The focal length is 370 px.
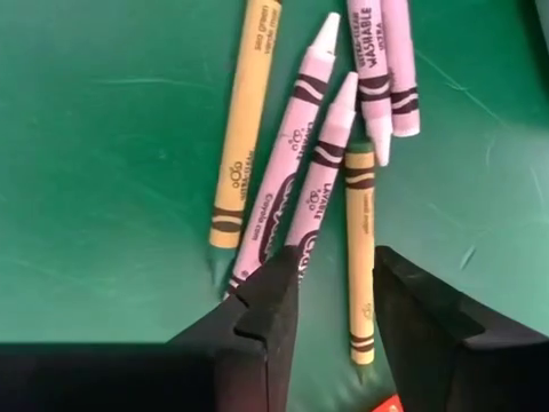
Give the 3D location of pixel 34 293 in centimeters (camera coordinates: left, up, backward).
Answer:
(6.6, -2.4, -10.9)

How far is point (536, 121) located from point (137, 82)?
0.131 m

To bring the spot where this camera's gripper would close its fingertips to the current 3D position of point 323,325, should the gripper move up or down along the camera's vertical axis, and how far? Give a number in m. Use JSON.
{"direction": "down", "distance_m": 0.024}

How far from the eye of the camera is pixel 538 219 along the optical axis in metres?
0.138

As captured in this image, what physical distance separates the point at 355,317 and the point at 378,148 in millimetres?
59

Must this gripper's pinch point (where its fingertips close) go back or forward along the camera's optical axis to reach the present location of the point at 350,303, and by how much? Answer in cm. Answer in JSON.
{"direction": "forward", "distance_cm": 2.0}

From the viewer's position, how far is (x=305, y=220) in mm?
111

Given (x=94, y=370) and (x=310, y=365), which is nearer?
(x=94, y=370)

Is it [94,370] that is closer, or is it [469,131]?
[94,370]

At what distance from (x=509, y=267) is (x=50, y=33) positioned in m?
0.169

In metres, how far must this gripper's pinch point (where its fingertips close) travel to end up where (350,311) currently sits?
0.029

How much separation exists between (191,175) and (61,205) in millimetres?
34

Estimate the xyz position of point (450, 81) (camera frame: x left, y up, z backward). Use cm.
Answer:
(-5.6, 4.0, -11.4)

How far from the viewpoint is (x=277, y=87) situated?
0.342 ft

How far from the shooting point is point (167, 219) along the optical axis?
0.110m

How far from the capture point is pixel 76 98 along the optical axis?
0.096m

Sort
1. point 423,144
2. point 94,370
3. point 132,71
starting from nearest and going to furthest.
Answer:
point 94,370 < point 132,71 < point 423,144

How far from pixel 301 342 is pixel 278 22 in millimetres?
103

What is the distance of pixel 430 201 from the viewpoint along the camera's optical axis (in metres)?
0.126

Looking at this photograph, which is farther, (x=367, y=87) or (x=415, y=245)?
(x=415, y=245)

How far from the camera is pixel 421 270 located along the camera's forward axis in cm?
8.6

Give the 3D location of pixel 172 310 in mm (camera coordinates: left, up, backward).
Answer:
(31, -32, -119)

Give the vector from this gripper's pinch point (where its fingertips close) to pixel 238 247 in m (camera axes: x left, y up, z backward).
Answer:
(0.031, 0.005, -0.008)

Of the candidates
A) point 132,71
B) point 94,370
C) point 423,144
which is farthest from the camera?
point 423,144

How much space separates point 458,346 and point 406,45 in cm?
7.9

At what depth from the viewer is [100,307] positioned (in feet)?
0.373

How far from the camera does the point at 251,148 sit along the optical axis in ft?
0.335
